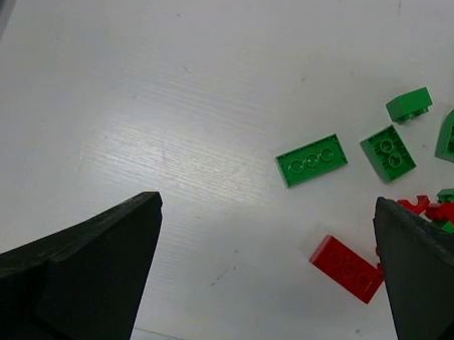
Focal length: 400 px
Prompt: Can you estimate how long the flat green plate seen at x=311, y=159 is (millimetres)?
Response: Somewhere around 64 millimetres.

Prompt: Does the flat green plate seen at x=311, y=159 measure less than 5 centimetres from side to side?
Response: yep

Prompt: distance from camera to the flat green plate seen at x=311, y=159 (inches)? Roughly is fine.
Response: The depth is 15 inches.

